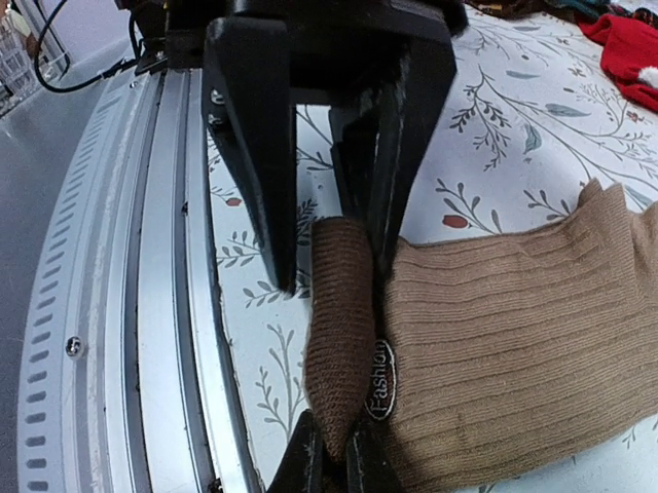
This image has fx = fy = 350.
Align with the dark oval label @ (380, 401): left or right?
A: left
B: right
B
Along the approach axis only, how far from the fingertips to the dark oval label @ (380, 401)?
0.6 cm
